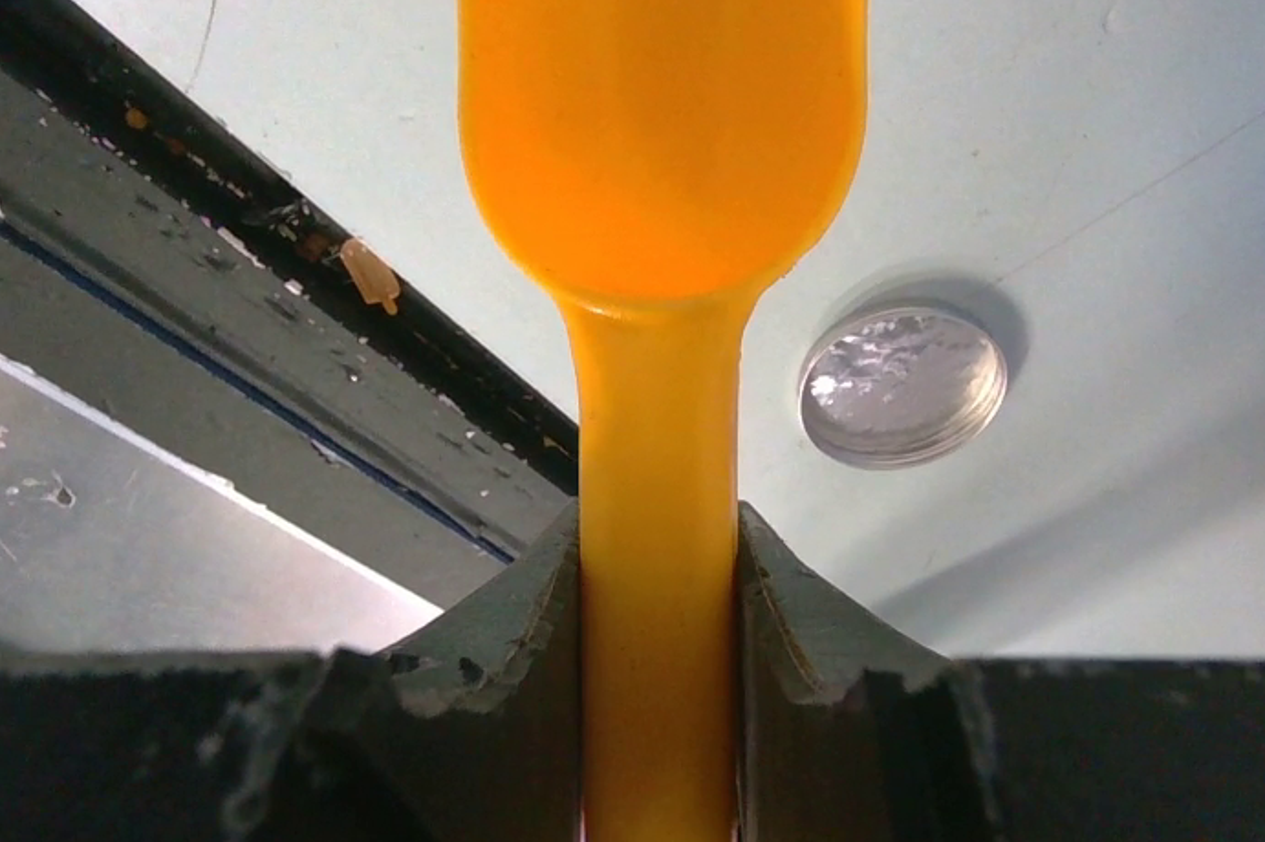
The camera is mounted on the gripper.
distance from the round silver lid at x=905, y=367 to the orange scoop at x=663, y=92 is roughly 9.9 inches
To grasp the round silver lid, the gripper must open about 3.4 inches.
